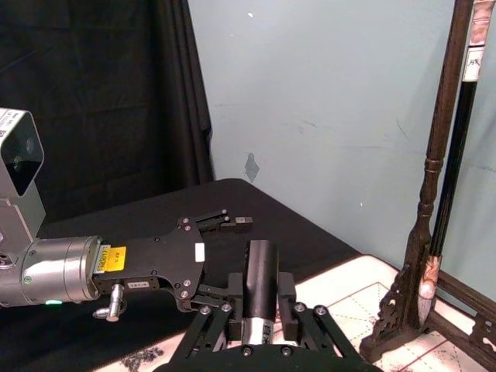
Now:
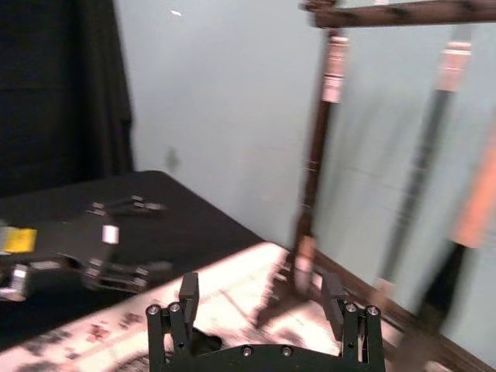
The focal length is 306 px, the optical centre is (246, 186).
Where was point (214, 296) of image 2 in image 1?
hidden
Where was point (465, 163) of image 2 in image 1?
out of view
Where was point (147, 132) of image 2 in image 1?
[224, 141]
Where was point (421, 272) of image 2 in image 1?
out of view
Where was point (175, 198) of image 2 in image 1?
[255, 207]
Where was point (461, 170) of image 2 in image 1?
out of view
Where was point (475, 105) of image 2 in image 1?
out of view
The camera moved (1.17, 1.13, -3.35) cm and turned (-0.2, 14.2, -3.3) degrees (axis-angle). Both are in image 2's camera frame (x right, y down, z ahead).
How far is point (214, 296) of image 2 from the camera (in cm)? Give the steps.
Match in image 1: hidden, so can't triangulate
Depth ≈ 41.6 cm
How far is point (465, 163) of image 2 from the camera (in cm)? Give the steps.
Match in image 1: out of view, so can't triangulate
Depth ≈ 30.4 cm
